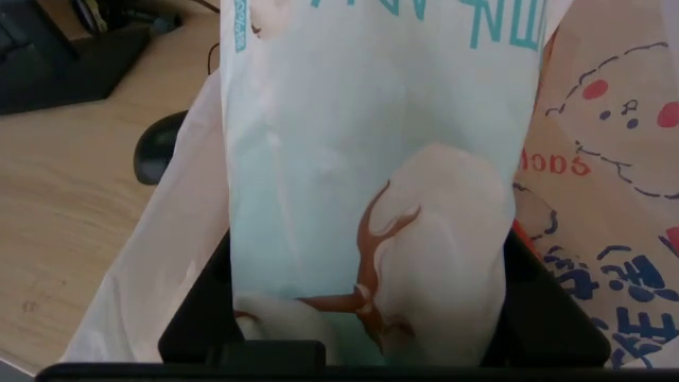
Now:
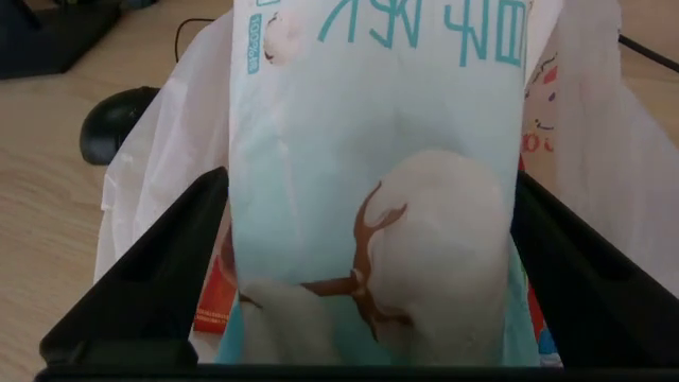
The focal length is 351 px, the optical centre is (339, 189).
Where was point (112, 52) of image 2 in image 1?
[147, 76]
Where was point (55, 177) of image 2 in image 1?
[114, 198]
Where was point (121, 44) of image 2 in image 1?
[154, 68]
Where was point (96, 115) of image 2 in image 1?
[146, 138]
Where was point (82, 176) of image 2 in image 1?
[138, 197]
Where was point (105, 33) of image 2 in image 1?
[137, 58]
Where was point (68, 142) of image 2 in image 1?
[120, 165]
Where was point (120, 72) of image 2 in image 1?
[157, 96]
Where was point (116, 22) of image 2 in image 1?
[146, 47]
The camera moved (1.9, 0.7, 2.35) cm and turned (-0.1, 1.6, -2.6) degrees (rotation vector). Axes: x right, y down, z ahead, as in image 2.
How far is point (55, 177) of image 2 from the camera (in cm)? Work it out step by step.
Match in image 1: (114, 198)
Lens distortion: small
With the camera's turn undone = (114, 198) rotated by (0.1, -1.6, 2.6) degrees = (100, 187)
Shift in x = 100 - 55 = 45 px
Pixels from centre = 100 - 339 = -239 px
Depth = (focal length * move right - pixels from centre * move ahead) / shift = (351 * 1.9 - (-239) * 2.35) / 45 = (666.9 - (-561.65)) / 45 = 1228.55 / 45 = 27.3 cm
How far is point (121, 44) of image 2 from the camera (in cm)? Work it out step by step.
Match in image 1: (154, 68)
Lens distortion: small
With the camera's turn undone = (154, 68) rotated by (0.1, -1.6, 2.6) degrees = (147, 57)
Shift in x = 147 - 121 = 26 px
Pixels from centre = 147 - 339 = -192 px
Depth = (focal length * move right - pixels from centre * move ahead) / shift = (351 * 1.9 - (-192) * 2.35) / 26 = (666.9 - (-451.2)) / 26 = 1118.1 / 26 = 43.0 cm
